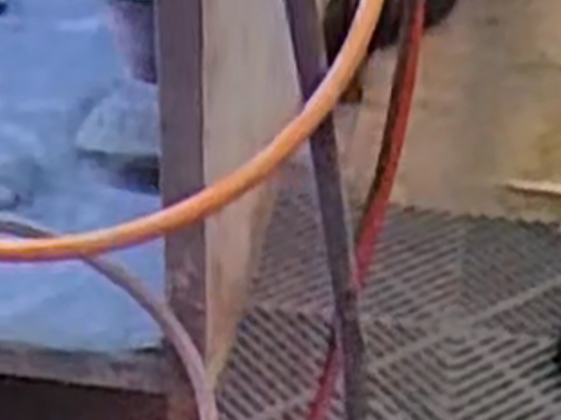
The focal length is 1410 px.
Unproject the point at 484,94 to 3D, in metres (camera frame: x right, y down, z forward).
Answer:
(0.240, -0.136, 1.650)

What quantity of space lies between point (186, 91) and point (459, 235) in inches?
29.58

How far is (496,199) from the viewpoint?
1.476 meters

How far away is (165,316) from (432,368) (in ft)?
1.822

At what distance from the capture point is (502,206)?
1.453 m

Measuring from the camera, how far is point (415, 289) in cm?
130.8

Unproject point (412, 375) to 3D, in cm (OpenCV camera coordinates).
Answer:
(11.3, 14.1, 120.7)

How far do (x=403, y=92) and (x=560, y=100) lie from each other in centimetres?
85.9

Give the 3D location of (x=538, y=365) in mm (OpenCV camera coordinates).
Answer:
(223, 134, 1221)

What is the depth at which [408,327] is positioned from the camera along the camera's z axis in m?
1.273

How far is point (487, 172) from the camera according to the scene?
5.014 ft

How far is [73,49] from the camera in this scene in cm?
103.1

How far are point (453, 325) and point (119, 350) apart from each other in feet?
1.925

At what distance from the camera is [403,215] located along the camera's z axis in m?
1.412

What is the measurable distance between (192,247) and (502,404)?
22.07 inches

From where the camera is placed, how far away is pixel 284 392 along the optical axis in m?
1.195

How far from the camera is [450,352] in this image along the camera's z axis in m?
1.237

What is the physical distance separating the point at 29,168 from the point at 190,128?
24.0cm
